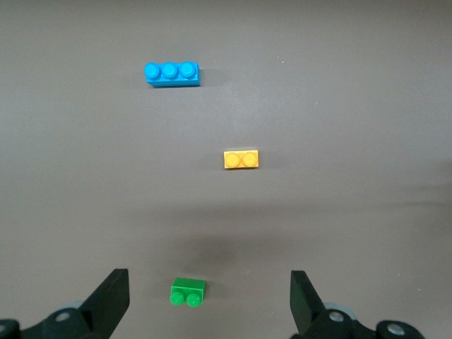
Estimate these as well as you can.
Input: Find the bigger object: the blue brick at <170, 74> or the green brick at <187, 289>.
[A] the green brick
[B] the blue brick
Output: B
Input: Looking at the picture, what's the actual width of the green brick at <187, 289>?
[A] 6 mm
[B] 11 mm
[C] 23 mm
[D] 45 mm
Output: D
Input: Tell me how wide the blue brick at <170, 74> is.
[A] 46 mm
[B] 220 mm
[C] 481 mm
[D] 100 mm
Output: A
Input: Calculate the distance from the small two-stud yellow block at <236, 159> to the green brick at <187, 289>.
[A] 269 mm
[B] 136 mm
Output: A
